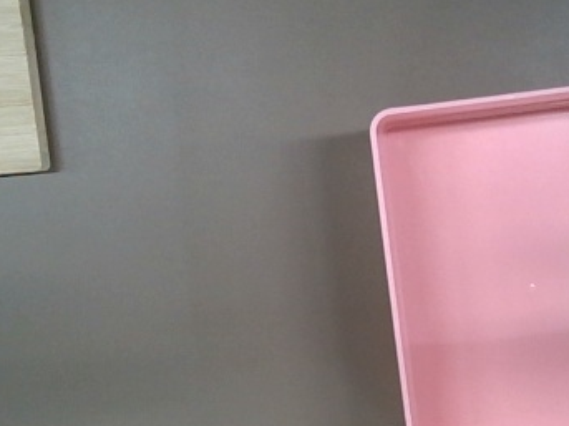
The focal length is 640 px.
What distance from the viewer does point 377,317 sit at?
540 mm

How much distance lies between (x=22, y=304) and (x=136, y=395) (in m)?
0.123

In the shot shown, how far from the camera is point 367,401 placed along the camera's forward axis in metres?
0.549

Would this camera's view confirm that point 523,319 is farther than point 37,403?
No

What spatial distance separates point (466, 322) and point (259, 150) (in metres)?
0.227

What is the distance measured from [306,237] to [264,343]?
0.099 m

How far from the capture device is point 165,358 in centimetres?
56.4

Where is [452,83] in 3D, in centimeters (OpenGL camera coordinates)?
(13.6, 10.5, -51.1)

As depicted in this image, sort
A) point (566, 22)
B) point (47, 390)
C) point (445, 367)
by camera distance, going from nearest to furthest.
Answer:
point (566, 22) < point (445, 367) < point (47, 390)

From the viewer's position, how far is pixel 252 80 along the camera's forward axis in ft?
1.736

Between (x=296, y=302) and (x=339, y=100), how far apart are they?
0.566 feet

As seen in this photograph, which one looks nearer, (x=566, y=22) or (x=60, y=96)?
(x=566, y=22)

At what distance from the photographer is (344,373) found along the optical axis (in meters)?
0.549

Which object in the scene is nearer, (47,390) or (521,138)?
(521,138)

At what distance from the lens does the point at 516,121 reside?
50.7 cm

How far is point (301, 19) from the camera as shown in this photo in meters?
0.519

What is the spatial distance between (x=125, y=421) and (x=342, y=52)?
1.201 feet

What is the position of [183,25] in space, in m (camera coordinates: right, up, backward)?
(-0.079, 0.150, -0.530)

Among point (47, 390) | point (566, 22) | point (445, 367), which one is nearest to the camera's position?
point (566, 22)

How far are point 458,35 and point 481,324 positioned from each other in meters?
0.241

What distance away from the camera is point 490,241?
0.521 metres

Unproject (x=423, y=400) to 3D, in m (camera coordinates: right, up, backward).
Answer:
(0.121, -0.163, -0.543)

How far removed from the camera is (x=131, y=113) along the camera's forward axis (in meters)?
0.543
